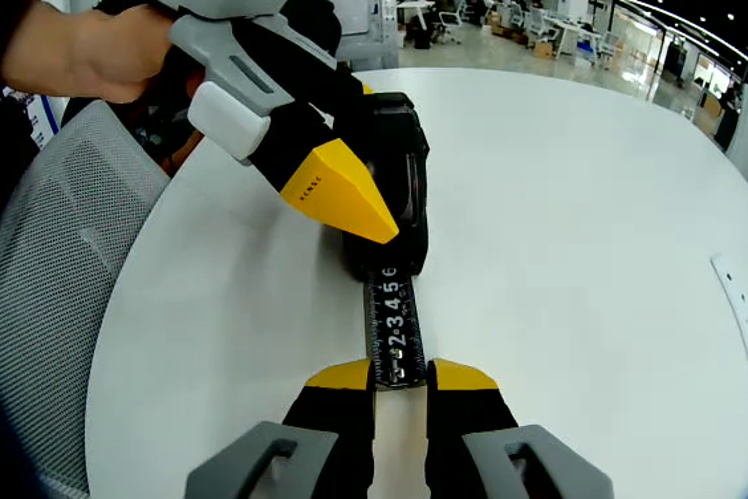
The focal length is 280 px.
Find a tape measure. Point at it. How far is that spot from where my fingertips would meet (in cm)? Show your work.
Where the fingertips would meet: at (411, 351), depth ≈ 12.5 cm
Tape measure: at (394, 341), depth ≈ 11.5 cm
Ahead = object depth - fingertip depth = 11.5 - 12.5 = -1.0 cm
Right of the fingertips ≈ -0.8 cm
Down from the fingertips ≈ -1.0 cm
Total distance = √(ahead² + right² + down²) = √((-1.0)² + (-0.8)² + (-1.0)²) = 1.6 cm
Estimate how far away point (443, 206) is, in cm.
20.0
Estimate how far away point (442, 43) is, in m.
3.39
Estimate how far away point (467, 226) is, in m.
0.19
